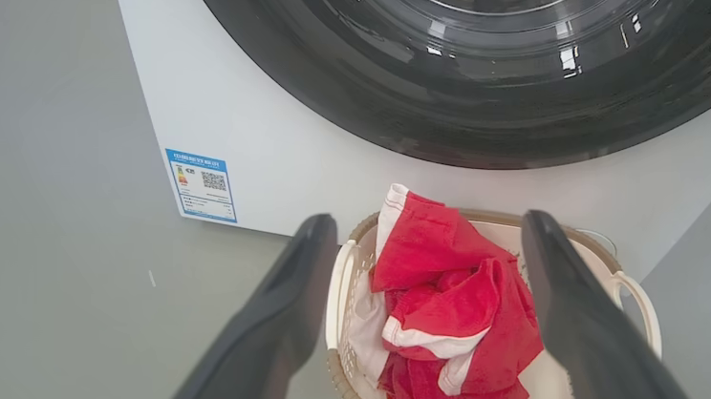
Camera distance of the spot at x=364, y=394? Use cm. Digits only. 44.3
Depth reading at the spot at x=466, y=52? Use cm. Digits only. 36.5
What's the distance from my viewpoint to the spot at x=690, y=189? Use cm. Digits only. 41.6
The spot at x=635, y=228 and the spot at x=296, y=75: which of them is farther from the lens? spot at x=635, y=228
